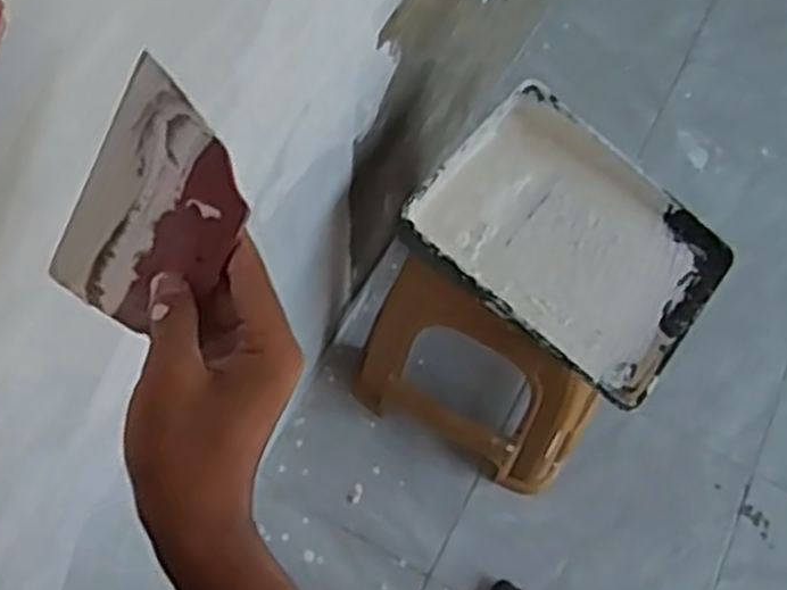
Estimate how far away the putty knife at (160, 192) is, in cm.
42.5
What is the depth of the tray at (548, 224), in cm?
109.4
